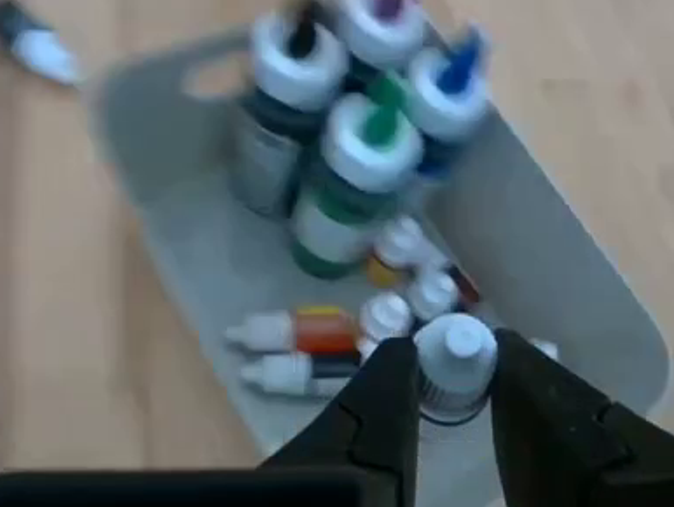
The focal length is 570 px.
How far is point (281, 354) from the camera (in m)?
0.231
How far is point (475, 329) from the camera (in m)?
0.093
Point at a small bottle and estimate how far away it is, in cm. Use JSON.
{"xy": [299, 60], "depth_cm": 18.4}
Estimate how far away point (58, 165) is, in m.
0.250
